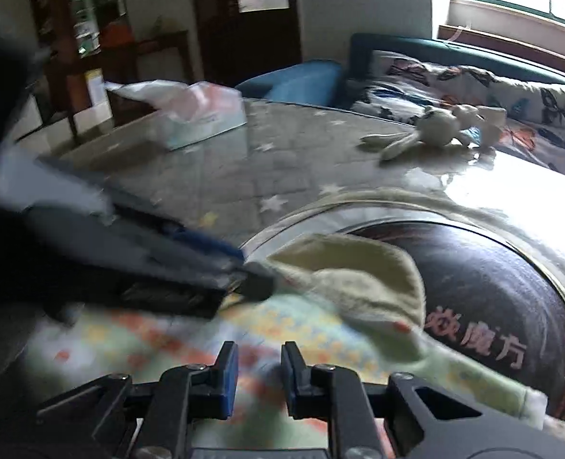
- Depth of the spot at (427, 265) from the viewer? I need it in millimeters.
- Approximately 249 millimeters.
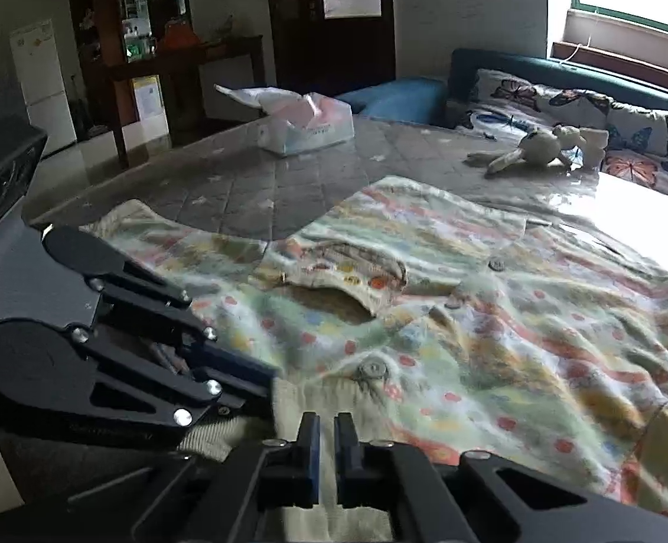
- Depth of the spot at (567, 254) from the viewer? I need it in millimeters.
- Approximately 355 millimeters.
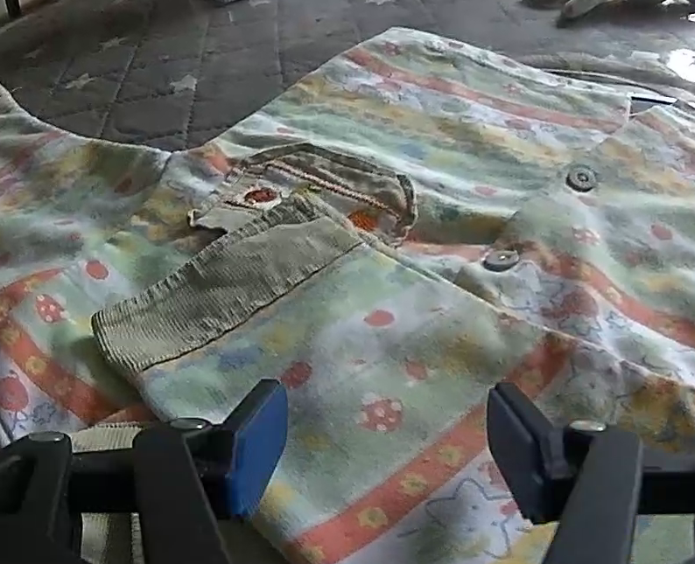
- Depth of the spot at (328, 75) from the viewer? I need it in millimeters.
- Approximately 350 millimeters.
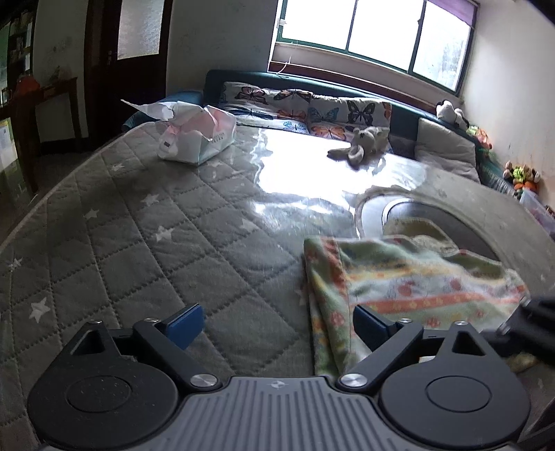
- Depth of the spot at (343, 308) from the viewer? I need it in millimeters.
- Approximately 183 millimeters.
